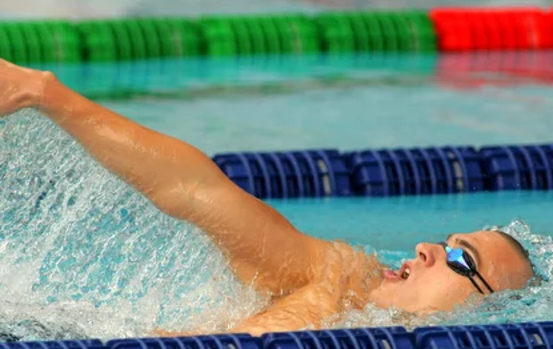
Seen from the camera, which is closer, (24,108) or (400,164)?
(24,108)

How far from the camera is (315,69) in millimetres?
14931

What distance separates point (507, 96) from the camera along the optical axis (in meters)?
13.5

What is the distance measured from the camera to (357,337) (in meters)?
6.31

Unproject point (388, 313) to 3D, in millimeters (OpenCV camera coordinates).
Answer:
(267, 332, 6547)

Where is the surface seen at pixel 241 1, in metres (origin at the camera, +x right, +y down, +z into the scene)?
(-0.23, -1.14, 18.11)

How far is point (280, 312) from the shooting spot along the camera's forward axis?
6.51 m

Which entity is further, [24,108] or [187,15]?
[187,15]

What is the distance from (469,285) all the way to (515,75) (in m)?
8.29

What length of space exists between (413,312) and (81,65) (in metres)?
8.20

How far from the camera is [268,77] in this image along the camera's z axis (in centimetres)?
1441

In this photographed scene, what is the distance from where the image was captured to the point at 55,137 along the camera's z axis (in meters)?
6.67

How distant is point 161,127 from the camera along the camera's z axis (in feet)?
38.7

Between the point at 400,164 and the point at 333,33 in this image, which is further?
the point at 333,33

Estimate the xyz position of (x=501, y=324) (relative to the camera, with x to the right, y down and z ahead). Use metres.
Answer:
(0.54, 0.36, 6.55)

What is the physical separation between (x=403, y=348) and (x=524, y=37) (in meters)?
10.2

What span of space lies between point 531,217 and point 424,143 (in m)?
1.72

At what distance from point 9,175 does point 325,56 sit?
8504 mm

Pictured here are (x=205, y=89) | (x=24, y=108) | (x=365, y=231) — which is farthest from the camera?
(x=205, y=89)

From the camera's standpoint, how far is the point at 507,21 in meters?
16.4

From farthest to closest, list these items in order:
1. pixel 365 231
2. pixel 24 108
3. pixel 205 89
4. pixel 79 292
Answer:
pixel 205 89, pixel 365 231, pixel 79 292, pixel 24 108

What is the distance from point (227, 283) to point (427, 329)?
1.69ft

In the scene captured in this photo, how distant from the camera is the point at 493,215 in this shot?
32.7 feet
